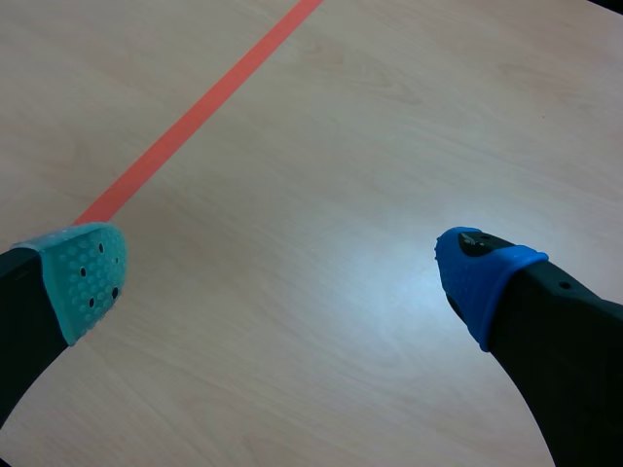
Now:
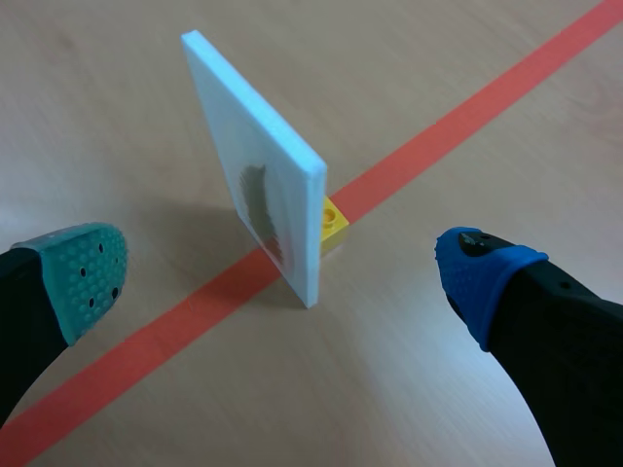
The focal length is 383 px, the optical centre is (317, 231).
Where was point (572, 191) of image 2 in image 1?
[309, 99]
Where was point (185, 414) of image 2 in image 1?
hidden
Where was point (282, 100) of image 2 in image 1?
[117, 83]
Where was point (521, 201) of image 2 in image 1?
[280, 111]
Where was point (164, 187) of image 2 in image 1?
[47, 153]
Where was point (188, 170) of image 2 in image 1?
[61, 140]
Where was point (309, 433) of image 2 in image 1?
[184, 257]
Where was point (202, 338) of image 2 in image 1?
hidden
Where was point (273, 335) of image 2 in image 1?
[148, 216]
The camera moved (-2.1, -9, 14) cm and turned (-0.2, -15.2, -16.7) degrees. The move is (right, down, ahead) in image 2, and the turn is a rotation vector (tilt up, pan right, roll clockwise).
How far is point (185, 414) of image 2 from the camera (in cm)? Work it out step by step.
Match in image 1: hidden, so can't triangulate
Depth ≈ 17.2 cm
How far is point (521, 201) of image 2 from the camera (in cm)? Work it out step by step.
Match in image 1: (280, 111)
Lens distortion: small
Corrected for the turn = (280, 111) rotated by (0.2, 15.2, 16.7) degrees = (418, 116)
Parallax in x = 418 - 521 = -103 px
Pixels from centre = 418 - 317 = 101 px
Depth = (focal length * move right - pixels from centre * move ahead) / parallax = (383 * (-2.1) - 101 * 14) / (-103) = (-804.3 - 1414) / (-103) = -2218.3 / (-103) = 21.5 cm
